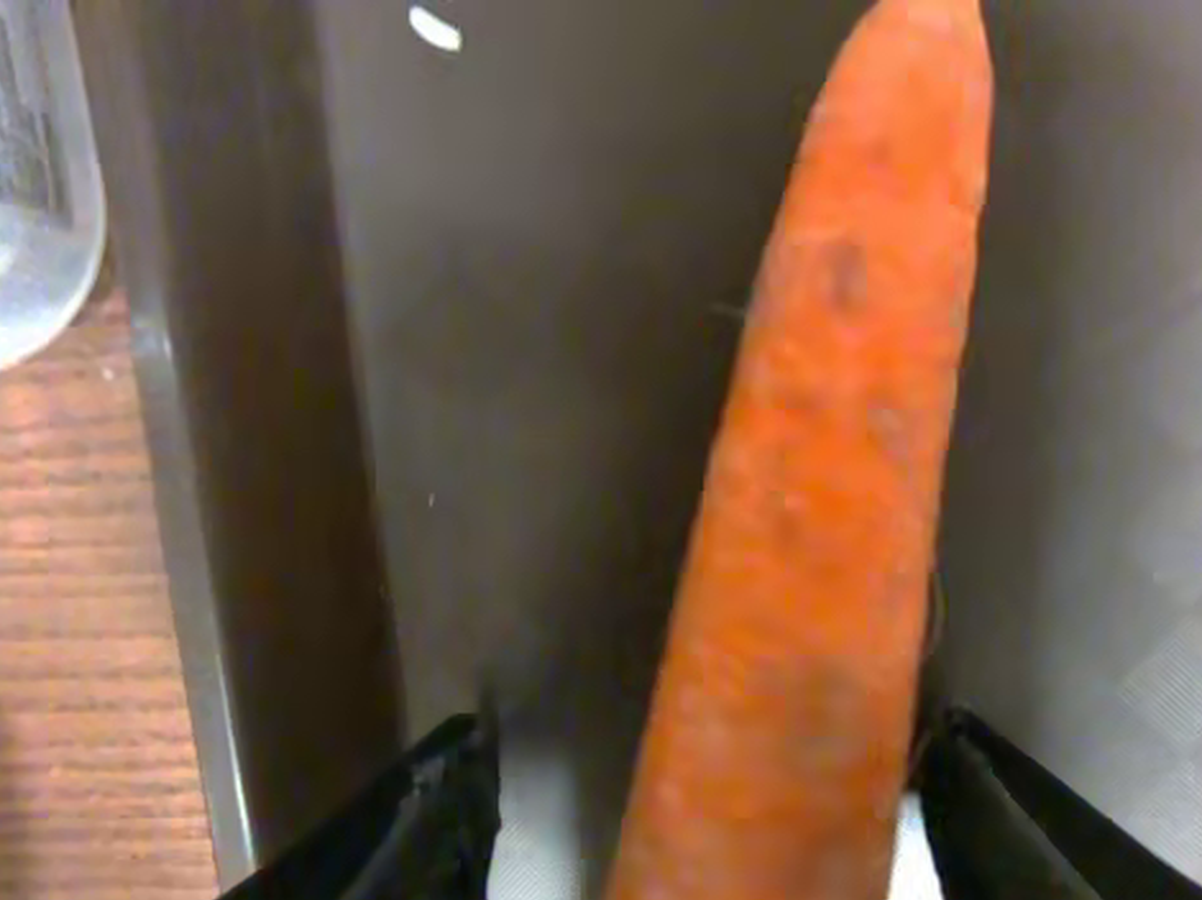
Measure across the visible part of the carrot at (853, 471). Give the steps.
Actual span ≈ 2.0 cm
Opposite edges: (718, 444), (939, 488)
Span in the image = √((939 − 718)² + (488 − 444)²) = 225 px
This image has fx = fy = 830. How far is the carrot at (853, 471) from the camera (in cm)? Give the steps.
Distance from the camera = focal length × actual span ÷ span in the image = 830 × 2.0 ÷ 225 = 7.4 cm
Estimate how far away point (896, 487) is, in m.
0.073
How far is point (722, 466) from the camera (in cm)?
7.6
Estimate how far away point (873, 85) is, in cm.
7.4
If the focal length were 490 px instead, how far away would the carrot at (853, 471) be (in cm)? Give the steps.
Distance from the camera = focal length × actual span ÷ span in the image = 490 × 2.0 ÷ 225 = 4.4 cm
